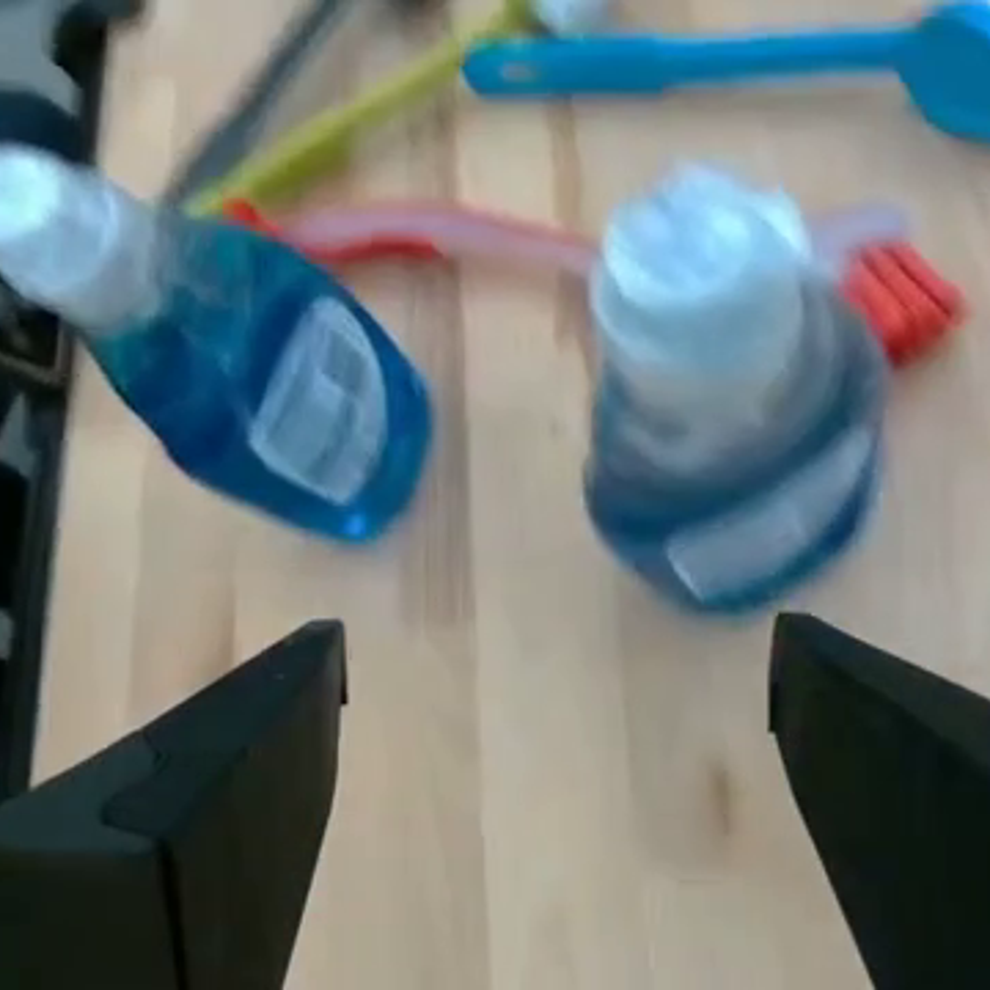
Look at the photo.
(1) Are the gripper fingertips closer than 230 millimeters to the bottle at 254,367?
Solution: yes
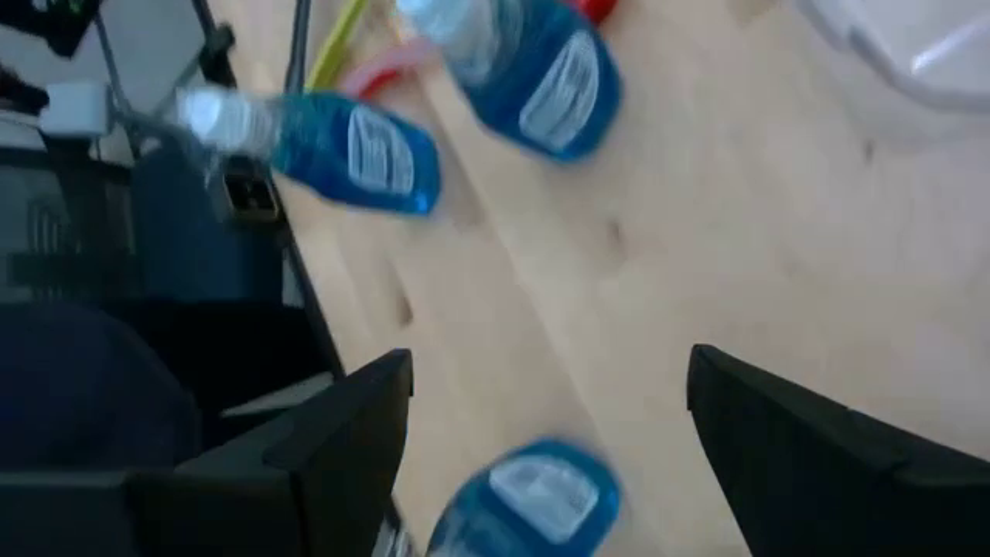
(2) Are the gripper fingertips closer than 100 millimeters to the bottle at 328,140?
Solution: no
